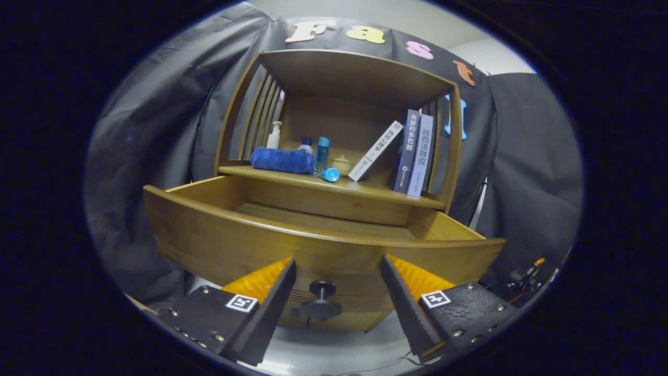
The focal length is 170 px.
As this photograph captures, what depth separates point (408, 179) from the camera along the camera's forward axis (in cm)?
42.8

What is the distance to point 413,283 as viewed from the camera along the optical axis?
3.66 inches

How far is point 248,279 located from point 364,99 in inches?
28.38

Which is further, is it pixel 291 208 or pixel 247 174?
pixel 291 208

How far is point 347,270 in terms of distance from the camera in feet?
0.473

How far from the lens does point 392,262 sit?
128 mm

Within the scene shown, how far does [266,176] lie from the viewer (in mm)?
323

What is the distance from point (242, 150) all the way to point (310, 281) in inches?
16.41

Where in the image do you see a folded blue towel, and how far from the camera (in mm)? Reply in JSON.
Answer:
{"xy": [282, 160], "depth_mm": 404}

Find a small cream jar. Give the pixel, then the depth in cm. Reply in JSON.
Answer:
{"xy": [341, 164], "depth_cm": 55.2}

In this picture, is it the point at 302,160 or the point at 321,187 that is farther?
the point at 302,160

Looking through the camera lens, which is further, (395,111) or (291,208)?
(395,111)

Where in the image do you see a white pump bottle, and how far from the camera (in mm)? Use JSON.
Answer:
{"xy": [273, 135], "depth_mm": 540}

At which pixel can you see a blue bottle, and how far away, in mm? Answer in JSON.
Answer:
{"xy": [321, 154], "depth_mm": 570}

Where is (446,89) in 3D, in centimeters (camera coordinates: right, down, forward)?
(31.8, -35.8, 32.7)

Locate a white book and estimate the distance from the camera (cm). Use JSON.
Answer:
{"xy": [376, 150], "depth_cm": 48.0}

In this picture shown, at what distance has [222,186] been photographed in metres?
0.304

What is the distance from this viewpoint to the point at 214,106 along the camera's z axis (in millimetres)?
507

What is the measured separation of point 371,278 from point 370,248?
4.2 centimetres

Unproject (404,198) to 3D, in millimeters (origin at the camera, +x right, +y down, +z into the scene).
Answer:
(140, 9, 345)

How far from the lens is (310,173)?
1.506 feet

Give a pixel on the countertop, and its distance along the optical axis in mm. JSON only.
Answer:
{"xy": [366, 189], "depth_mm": 367}

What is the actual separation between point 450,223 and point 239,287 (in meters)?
0.359
